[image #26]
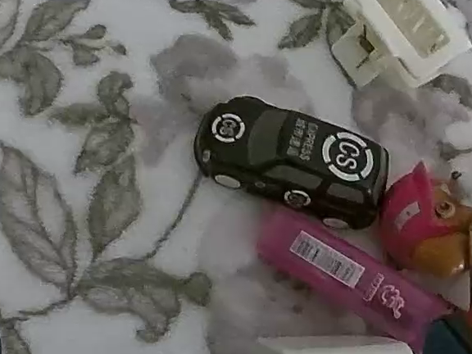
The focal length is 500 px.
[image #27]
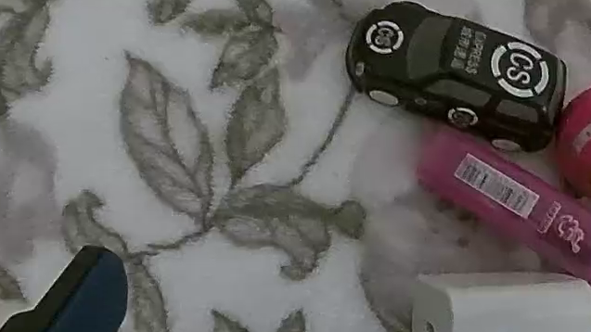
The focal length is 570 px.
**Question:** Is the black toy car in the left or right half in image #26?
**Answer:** right

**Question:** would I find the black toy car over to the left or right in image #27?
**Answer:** right

